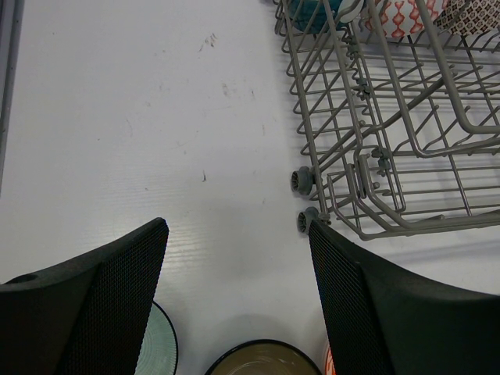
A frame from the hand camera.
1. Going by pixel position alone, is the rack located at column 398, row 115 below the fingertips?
No
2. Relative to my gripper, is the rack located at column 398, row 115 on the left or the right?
Right
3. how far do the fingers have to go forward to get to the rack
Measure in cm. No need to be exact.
About 11 cm
